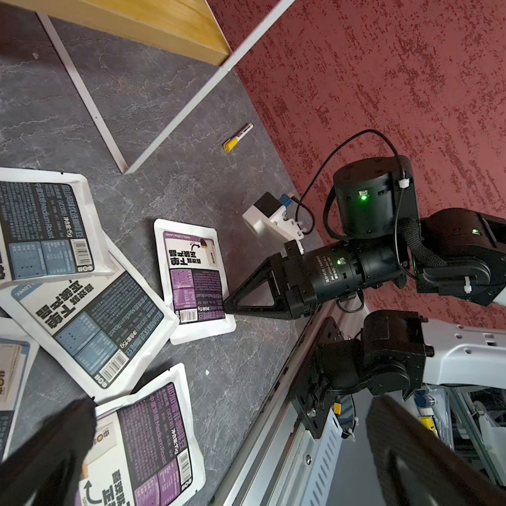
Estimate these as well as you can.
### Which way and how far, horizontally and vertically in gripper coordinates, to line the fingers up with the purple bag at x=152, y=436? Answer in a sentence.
It's 62 millimeters left and 140 millimeters down.

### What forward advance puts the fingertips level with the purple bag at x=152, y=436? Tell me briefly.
Roughly 79 millimeters.

